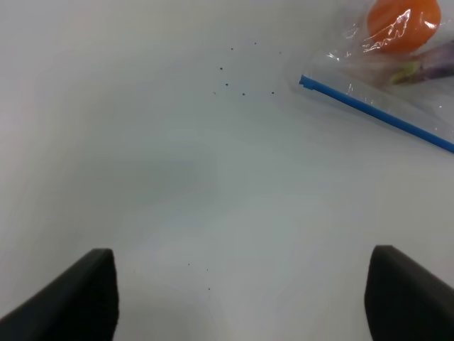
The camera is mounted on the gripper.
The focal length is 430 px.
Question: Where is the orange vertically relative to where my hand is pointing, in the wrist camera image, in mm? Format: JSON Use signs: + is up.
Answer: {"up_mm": 47}

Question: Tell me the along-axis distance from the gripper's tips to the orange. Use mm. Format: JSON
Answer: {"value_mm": 289}

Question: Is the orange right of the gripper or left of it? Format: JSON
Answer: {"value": "right"}

